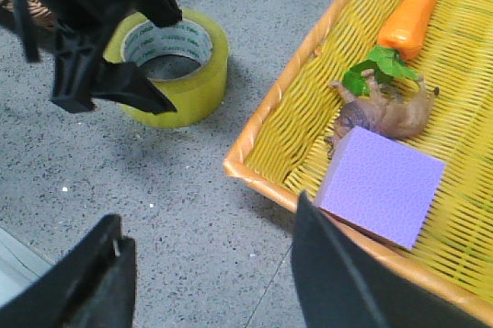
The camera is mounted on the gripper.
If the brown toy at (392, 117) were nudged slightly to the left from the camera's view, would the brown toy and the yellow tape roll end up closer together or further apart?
closer together
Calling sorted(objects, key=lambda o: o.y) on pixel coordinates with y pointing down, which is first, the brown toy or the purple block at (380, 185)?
the brown toy
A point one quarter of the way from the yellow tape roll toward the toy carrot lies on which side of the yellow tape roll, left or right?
right
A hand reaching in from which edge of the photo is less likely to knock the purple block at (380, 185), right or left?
left
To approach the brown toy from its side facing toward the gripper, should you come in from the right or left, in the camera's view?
left
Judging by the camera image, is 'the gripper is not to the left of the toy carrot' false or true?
false
